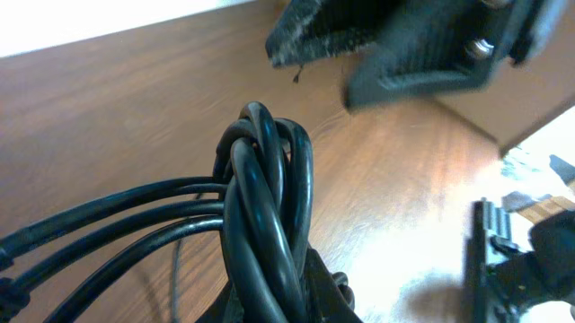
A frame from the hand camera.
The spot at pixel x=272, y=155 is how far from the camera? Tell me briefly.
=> Approximately 8.5 centimeters.
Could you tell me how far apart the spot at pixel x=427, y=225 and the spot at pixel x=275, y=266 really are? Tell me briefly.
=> Best guess: 49.4 centimeters.
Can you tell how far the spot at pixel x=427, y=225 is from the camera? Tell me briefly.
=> Estimated at 49.2 centimeters.
